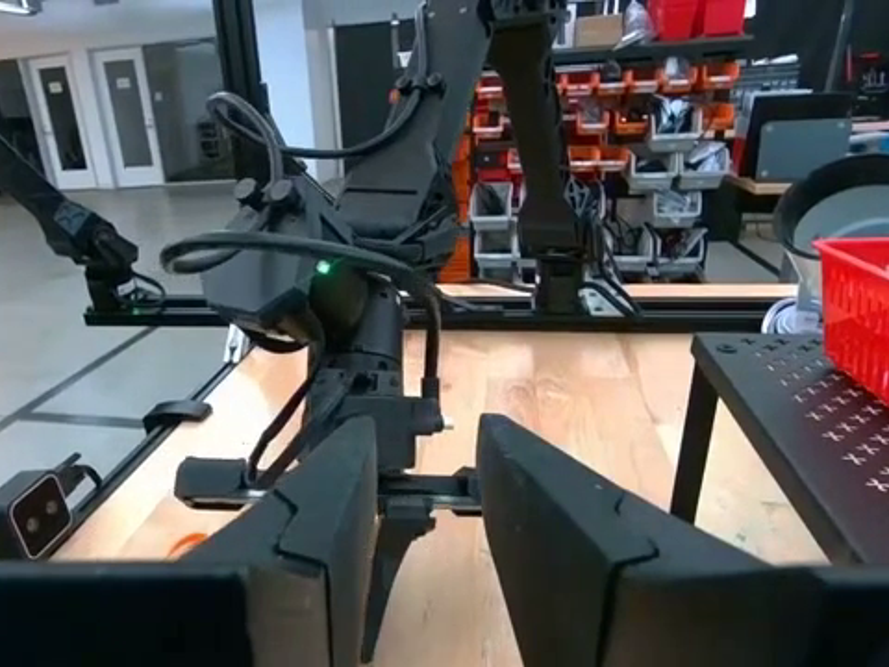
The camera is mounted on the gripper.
Input: Is the black perforated stand at (863, 471) leftwards compared to the claw?
Output: No.
Input: how far in front of the tool tip is the black perforated stand at (863, 471), along the approach
Report lengths in millimeters.
Output: 85
Input: how much up/down does the arm need to go, in the end effector's frame, to face the black perforated stand at (863, 471) straight on
Report lengths in millimeters.
Output: 63 down
